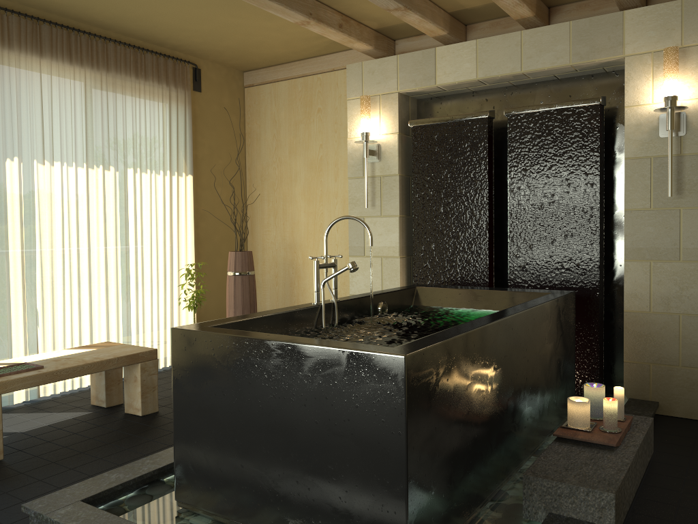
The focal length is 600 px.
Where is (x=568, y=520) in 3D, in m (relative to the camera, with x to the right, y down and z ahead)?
(0.79, 0.96, 2.17)

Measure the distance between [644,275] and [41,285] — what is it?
390 centimetres

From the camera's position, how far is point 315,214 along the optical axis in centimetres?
538

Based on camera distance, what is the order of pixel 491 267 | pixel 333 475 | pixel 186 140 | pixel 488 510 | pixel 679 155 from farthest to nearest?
pixel 186 140, pixel 491 267, pixel 679 155, pixel 488 510, pixel 333 475

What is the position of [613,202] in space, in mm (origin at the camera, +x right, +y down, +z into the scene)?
(1751, -333, 3996)

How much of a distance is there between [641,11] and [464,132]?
50.3 inches

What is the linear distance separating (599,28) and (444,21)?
1034mm

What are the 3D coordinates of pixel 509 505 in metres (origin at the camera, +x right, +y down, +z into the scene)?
(0.65, 1.02, 2.44)

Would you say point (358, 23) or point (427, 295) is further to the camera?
point (358, 23)

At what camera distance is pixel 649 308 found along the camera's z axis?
3.62 m

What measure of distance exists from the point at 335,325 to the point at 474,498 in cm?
116

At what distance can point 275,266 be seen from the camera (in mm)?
5664

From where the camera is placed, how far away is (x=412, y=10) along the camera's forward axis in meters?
3.83

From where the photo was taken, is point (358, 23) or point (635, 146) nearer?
point (635, 146)

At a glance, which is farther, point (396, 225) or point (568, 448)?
point (396, 225)

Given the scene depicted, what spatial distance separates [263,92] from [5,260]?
2735mm

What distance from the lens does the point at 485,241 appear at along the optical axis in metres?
4.19

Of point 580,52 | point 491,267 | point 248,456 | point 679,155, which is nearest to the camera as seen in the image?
point 248,456

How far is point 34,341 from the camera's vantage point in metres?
4.08

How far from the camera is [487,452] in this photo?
95.3 inches

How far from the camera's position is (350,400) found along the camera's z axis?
1955mm

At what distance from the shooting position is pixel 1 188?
3.90m

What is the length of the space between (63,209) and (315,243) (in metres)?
2.08
